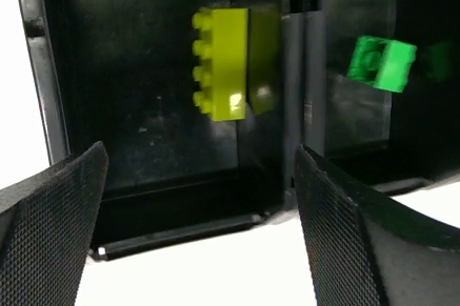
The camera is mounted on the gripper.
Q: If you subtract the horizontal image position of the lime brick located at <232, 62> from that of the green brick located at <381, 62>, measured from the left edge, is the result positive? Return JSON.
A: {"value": "yes"}
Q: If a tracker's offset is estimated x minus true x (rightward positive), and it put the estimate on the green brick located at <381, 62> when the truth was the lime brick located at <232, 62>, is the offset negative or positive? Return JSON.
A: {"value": "positive"}
